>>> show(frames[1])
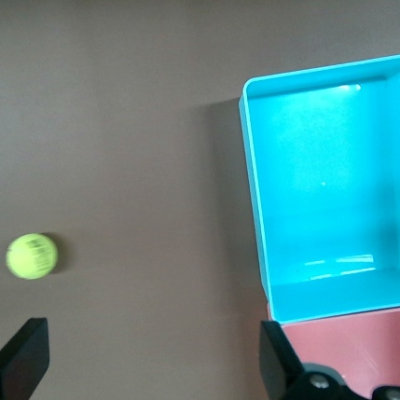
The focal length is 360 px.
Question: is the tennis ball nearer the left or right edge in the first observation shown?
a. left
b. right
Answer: a

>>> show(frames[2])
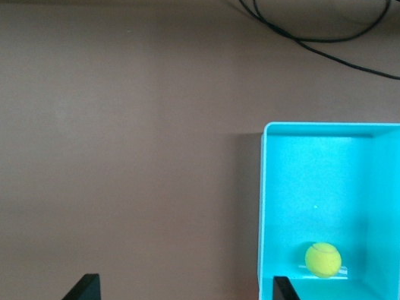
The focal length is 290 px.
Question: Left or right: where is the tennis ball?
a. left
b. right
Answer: b

